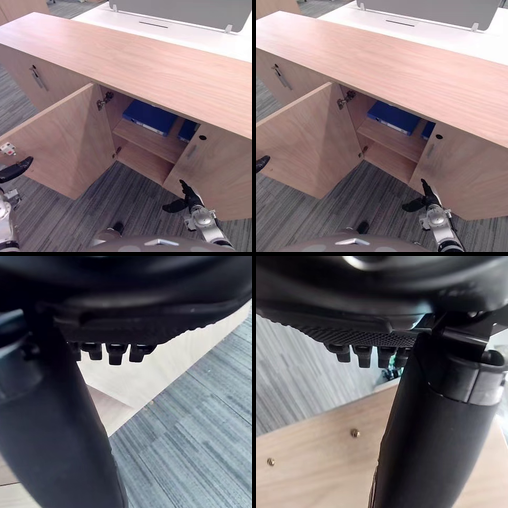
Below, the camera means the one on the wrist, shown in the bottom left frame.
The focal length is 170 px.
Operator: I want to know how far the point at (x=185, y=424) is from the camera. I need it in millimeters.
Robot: It's about 602 millimeters away.
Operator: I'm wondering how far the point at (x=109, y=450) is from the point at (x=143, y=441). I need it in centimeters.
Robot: Approximately 61 centimeters.
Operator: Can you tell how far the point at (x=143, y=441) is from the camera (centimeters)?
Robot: Close to 64 centimeters.
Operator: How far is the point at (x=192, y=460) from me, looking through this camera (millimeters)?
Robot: The camera is 563 millimeters from the point at (x=192, y=460).
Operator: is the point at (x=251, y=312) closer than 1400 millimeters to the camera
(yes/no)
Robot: Yes.
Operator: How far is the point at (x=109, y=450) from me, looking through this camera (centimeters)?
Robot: Depth: 7 centimeters.
